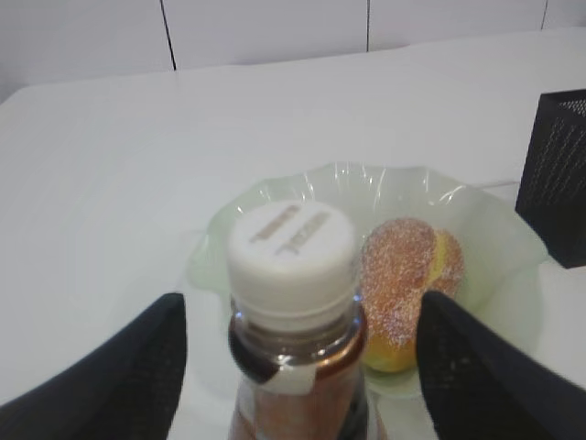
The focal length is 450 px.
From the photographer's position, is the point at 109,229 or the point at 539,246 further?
the point at 109,229

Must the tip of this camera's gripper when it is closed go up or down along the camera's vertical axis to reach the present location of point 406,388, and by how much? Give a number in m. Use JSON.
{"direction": "down", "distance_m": 0.066}

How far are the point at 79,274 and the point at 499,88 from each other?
617 mm

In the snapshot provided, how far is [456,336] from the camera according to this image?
0.310ft

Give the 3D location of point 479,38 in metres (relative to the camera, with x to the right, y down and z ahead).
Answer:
(0.392, -0.352, 0.959)

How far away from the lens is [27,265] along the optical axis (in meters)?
0.382

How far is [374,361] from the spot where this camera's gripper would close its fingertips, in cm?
14.5

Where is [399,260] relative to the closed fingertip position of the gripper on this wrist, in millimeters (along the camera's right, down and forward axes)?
(58, 0, 136)

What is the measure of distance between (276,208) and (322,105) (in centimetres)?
57.6

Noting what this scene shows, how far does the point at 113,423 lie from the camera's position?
0.247 feet

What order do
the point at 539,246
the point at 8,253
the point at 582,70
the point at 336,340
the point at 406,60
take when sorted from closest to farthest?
the point at 336,340, the point at 539,246, the point at 8,253, the point at 582,70, the point at 406,60

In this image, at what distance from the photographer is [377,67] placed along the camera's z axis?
2.712 feet

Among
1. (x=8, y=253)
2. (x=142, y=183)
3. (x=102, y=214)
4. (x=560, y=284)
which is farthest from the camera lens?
(x=142, y=183)

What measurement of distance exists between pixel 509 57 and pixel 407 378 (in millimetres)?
749

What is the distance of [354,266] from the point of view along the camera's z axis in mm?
103

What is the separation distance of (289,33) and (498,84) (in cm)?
41.4

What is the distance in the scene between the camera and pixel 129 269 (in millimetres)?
368

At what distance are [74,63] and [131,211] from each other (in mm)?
558

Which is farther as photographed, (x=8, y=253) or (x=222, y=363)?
(x=8, y=253)

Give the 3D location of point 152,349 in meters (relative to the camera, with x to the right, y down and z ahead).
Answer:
(-0.029, 0.030, 0.093)

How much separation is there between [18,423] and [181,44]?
899 millimetres

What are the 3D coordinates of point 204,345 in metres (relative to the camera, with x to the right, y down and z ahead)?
(-0.058, 0.091, 0.293)

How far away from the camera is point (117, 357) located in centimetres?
8.5

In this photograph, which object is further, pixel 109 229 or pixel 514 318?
pixel 109 229

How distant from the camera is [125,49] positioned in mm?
862

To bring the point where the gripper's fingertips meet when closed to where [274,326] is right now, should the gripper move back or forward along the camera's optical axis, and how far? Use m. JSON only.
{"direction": "back", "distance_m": 0.020}

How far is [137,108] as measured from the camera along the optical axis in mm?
712
